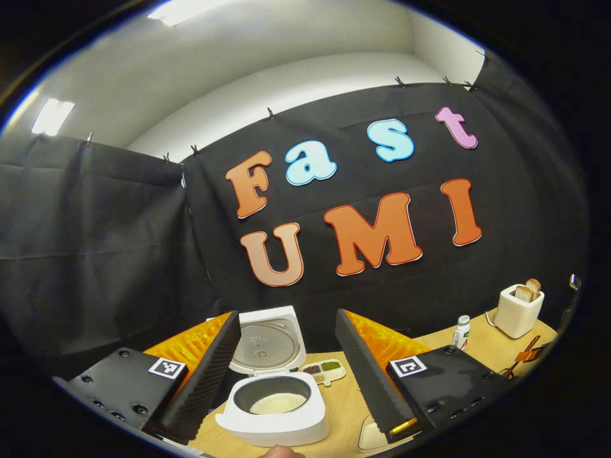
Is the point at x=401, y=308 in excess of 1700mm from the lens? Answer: no
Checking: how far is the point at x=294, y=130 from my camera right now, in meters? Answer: approximately 0.902m
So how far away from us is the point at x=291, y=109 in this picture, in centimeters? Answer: approximately 91.9cm
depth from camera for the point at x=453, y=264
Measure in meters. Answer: approximately 0.645m
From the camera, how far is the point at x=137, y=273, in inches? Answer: approximately 23.9in
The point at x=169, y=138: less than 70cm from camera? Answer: no
